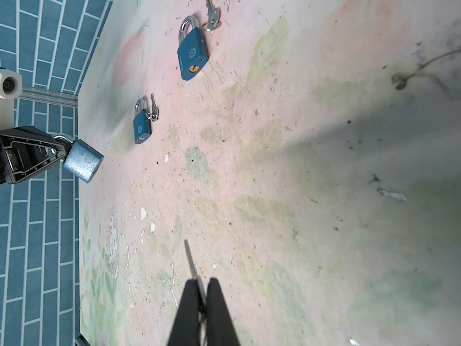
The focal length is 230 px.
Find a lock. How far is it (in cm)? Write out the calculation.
Location: (82, 160)
Edge pixels: (65, 168), (83, 141)
Size in the image = √((83 − 65)² + (168 − 141)²) = 32 px
Physical size ≈ 4.0 cm
Distance from the camera = focal length × physical size ÷ size in the image = 230 × 4.0 ÷ 32 = 28.8 cm
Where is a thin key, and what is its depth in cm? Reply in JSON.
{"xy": [189, 256], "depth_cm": 24.6}
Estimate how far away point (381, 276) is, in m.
0.117
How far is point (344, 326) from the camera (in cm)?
12.9
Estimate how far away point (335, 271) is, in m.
0.134
